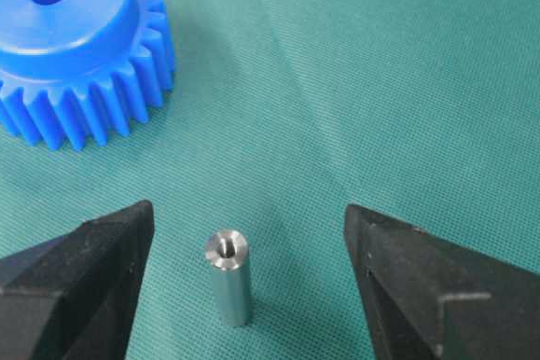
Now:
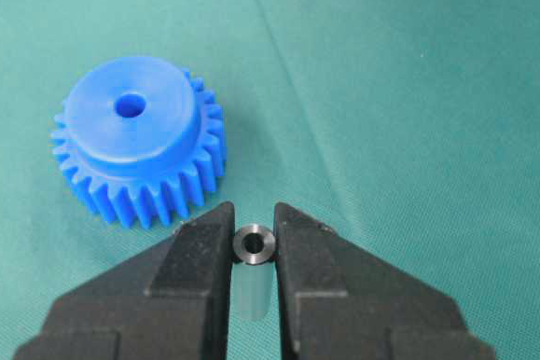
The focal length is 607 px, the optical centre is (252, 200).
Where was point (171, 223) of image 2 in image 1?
[107, 142]
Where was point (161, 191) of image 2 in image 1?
[90, 96]
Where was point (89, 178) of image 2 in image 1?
[0, 82]
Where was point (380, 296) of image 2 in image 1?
on the gripper
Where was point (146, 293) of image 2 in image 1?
on the gripper
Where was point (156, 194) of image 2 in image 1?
[83, 98]
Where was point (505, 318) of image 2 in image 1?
[515, 235]
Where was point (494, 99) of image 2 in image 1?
out of view
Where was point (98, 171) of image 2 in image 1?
[10, 72]
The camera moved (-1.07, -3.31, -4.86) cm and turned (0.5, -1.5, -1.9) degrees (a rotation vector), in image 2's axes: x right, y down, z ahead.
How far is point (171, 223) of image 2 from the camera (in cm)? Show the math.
Match in image 1: (107, 142)
Lens distortion: small
With the camera's turn undone = (107, 142) rotated by (-0.5, 1.5, 1.9) degrees = (126, 143)
Parallax in y = 143 − 223 = -80 px
Pixels from centre = 143 − 200 = -57 px
Depth = (focal length × move down − pixels from centre × move ahead) ÷ parallax = (607 × (-3.31) − (-57) × (-4.86)) ÷ (-80) = (-2009.17 − 277.02) ÷ (-80) = -2286.19 ÷ (-80) = 28.6 cm
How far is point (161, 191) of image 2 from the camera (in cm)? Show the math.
Match in image 1: (90, 96)
Lens distortion: small
With the camera's turn undone = (90, 96) rotated by (-0.5, 1.5, 1.9) degrees = (111, 97)
Parallax in y = 97 − 191 = -94 px
Pixels from centre = 97 − 200 = -103 px
Depth = (focal length × move down − pixels from centre × move ahead) ÷ parallax = (607 × (-3.31) − (-103) × (-4.86)) ÷ (-94) = (-2009.17 − 500.58) ÷ (-94) = -2509.75 ÷ (-94) = 26.7 cm
